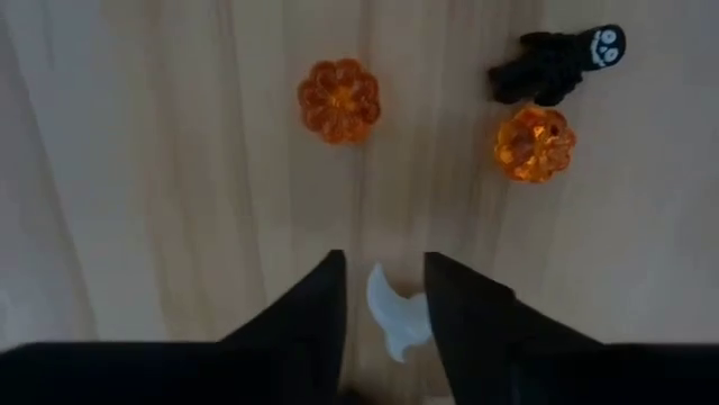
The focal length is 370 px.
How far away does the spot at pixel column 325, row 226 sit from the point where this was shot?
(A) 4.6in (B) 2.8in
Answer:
(A) 4.6in
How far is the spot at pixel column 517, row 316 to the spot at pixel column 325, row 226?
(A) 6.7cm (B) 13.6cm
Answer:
(A) 6.7cm
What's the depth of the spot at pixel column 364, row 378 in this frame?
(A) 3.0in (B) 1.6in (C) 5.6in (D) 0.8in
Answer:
(C) 5.6in
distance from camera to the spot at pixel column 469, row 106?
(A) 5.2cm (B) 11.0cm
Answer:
(B) 11.0cm
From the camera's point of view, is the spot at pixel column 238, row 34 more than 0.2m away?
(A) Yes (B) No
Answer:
(B) No
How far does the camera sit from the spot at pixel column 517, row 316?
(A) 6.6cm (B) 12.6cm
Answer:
(A) 6.6cm
